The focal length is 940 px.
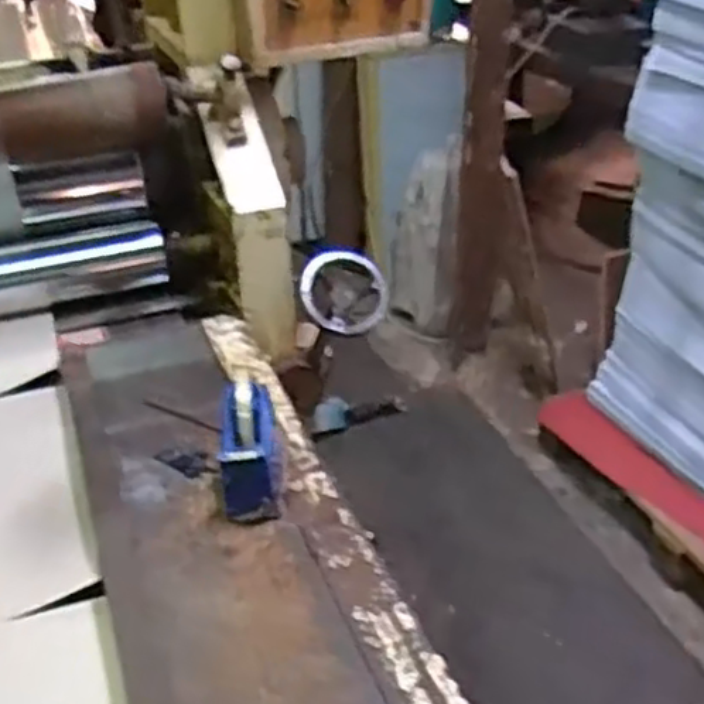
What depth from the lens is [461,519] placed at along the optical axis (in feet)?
6.790

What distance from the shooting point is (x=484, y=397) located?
9.338 ft

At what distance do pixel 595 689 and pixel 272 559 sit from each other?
102.9 centimetres

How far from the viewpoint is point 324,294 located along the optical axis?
1369 mm

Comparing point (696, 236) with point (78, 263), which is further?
point (696, 236)

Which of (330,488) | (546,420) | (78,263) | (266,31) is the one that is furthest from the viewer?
(546,420)

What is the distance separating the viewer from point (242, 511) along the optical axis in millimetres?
1010

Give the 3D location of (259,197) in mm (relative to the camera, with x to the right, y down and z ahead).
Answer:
(-140, -229, 1419)

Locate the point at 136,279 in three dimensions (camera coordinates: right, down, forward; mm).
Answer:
(-351, -117, 1523)

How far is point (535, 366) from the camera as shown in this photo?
2.773m

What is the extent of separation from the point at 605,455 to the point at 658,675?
713mm

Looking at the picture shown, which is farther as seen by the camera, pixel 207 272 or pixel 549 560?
pixel 549 560

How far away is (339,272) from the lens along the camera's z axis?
4.531 ft

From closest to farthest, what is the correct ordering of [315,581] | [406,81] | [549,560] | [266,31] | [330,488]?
1. [315,581]
2. [330,488]
3. [266,31]
4. [549,560]
5. [406,81]

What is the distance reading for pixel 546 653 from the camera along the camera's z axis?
1.760m

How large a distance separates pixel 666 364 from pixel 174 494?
59.22 inches

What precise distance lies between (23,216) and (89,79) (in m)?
0.320

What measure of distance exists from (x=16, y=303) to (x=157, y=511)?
0.641 metres

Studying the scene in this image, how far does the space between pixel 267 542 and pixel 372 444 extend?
1.124 m

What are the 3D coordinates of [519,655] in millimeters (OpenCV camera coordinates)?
(310, 565, 1745)

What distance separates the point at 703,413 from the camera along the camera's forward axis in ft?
6.979

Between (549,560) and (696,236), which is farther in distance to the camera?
(696,236)

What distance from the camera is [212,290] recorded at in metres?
1.561
